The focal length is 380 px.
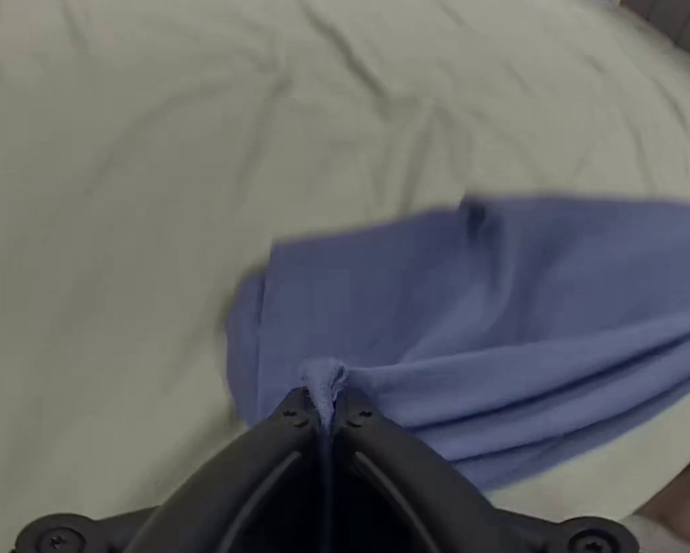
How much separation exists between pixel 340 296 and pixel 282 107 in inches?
5.91

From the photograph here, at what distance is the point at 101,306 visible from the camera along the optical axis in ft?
0.49

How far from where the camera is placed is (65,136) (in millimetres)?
201

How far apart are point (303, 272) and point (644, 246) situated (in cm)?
23.1

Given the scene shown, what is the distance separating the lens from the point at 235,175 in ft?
0.66

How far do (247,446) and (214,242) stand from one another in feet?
0.37

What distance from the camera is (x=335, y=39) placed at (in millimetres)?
310

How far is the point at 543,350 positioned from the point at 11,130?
1.219 feet

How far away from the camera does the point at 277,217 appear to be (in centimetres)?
19.1

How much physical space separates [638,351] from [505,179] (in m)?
0.14

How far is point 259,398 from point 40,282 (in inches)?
4.88

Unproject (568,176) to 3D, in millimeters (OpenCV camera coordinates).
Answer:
(170, -70, 249)

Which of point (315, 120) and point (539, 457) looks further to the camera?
point (315, 120)

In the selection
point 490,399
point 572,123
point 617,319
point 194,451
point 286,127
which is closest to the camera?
point 194,451

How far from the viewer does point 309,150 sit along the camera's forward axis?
22.0 cm

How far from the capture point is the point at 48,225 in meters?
0.17

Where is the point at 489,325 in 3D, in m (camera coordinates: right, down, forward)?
(0.067, 0.024, 0.169)

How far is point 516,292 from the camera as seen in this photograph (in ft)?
0.59

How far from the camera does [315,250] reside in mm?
177

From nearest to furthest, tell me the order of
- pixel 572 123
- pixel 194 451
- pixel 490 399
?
pixel 194 451
pixel 490 399
pixel 572 123

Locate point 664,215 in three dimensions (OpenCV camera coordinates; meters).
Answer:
(0.261, -0.039, 0.236)

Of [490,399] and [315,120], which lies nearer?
[490,399]
